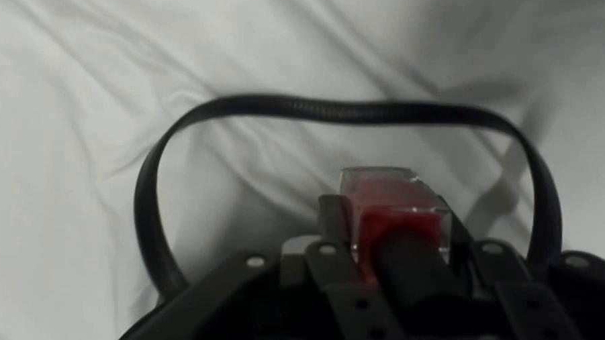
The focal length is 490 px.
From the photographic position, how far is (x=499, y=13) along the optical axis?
25.9 cm

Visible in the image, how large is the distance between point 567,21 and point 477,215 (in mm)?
120

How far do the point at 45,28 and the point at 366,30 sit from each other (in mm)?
206

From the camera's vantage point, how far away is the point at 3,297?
41.8 centimetres

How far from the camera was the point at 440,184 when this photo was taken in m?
0.304

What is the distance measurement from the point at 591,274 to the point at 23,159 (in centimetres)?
36.9

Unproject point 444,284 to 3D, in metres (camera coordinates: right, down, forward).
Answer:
(0.032, 0.026, 0.114)

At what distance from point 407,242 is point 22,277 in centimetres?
38.4

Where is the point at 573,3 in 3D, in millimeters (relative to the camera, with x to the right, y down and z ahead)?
(137, -85, 251)

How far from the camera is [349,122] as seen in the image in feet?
0.967

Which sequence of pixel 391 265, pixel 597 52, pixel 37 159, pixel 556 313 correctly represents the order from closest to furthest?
pixel 556 313 → pixel 391 265 → pixel 597 52 → pixel 37 159

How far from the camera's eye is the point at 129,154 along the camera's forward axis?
0.333 m

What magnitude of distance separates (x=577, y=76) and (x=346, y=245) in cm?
19.8

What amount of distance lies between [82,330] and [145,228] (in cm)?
24.1

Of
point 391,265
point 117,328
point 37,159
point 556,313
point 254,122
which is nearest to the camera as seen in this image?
point 556,313

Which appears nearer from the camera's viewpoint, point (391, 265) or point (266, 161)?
point (391, 265)

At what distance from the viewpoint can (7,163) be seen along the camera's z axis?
367 millimetres

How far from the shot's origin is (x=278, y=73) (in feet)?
0.969

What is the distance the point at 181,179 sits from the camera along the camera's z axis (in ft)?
1.099

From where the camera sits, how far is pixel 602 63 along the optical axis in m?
0.260

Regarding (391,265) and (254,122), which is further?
(254,122)

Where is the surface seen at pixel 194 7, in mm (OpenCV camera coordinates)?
(-64, -97, 289)
